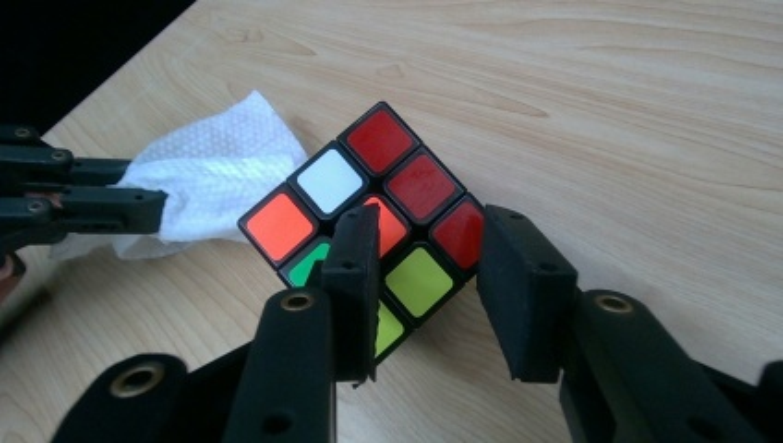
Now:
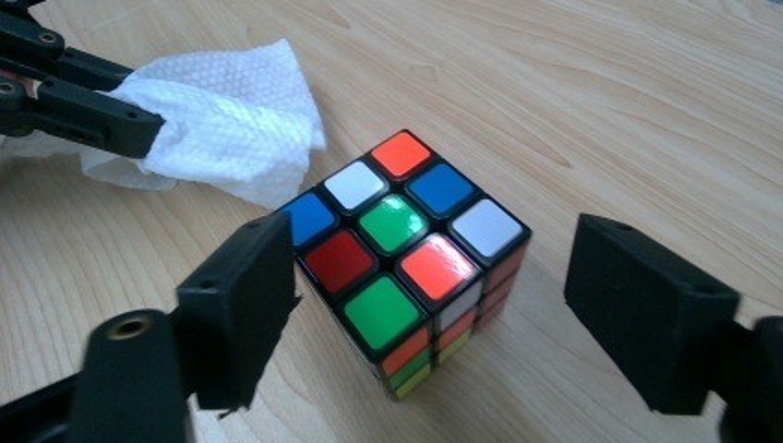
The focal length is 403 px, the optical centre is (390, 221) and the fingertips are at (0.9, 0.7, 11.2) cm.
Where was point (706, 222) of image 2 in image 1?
[696, 127]
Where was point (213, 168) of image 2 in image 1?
[216, 224]
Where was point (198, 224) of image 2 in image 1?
[222, 270]
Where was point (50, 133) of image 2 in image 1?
[81, 232]
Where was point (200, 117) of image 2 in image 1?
[194, 183]
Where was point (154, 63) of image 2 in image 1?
[147, 149]
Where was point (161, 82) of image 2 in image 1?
[156, 163]
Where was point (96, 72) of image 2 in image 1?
[103, 171]
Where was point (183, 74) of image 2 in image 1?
[175, 150]
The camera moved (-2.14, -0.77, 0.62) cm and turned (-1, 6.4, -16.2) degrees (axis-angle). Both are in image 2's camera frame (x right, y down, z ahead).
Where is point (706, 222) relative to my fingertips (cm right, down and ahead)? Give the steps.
Same point in image 1: (696, 127)
Lens distortion: small
Without the rotation = (696, 127) rotated by (1, -6.4, 16.2) degrees = (645, 204)
Disparity in x = 645 - 706 = -61 px
Pixels from centre = 645 - 390 = 255 px
Depth = (focal length * move right - pixels from centre * move ahead) / disparity = (403 * (-2.14) - 255 * 0.62) / (-61) = (-862.42 - 158.1) / (-61) = -1020.52 / (-61) = 16.7 cm
Right of the camera = (x - centre x) * depth / focal length = (706 - 390) * 16.7 / 403 = 13.1 cm
Down from the camera = (y - centre y) * depth / focal length = (222 - 221) * 16.7 / 403 = 0.0 cm
Offset = (right, down, depth) - fingertips = (13.1, 0.0, 16.7) - (0.9, 0.7, 11.2) = (12.2, -0.7, 5.5) cm
Between the fingers? no
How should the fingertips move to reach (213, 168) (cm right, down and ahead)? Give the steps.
Same point in image 1: (216, 224)
Lens distortion: small
Without the rotation = (216, 224) rotated by (1, -6.4, 16.2) degrees = (168, 159)
Disparity in x = 168 - 213 = -45 px
Pixels from centre = 168 - 390 = -222 px
Depth = (focal length * move right - pixels from centre * move ahead) / disparity = (403 * (-2.14) - (-222) * 0.62) / (-45) = (-862.42 - (-137.64)) / (-45) = -724.78 / (-45) = 16.1 cm
Right of the camera = (x - centre x) * depth / focal length = (213 - 390) * 16.1 / 403 = -7.1 cm
Down from the camera = (y - centre y) * depth / focal length = (168 - 221) * 16.1 / 403 = -2.1 cm
Offset = (right, down, depth) - fingertips = (-7.1, -2.1, 16.1) - (0.9, 0.7, 11.2) = (-8.0, -2.8, 4.9) cm
Between the fingers? no
